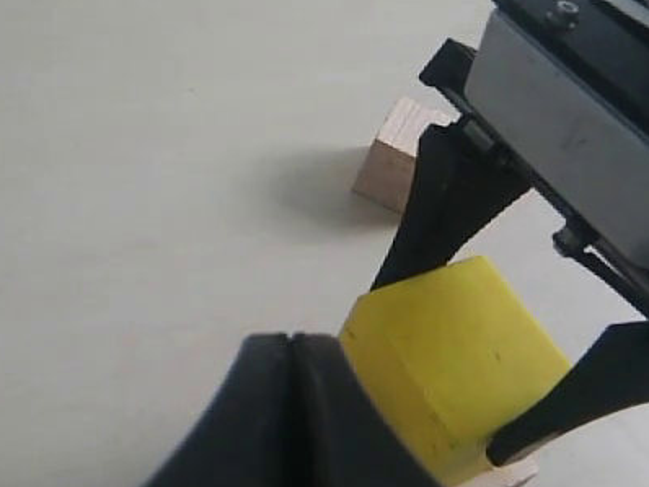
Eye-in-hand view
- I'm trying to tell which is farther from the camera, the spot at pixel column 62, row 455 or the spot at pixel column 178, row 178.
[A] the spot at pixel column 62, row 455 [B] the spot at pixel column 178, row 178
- [B]
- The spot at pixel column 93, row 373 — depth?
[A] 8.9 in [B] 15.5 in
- [B]
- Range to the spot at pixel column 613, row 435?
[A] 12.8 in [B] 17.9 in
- [B]
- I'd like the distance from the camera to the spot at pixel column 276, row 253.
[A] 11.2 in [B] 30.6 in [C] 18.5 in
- [C]
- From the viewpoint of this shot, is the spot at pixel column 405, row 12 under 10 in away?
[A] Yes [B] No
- [B]
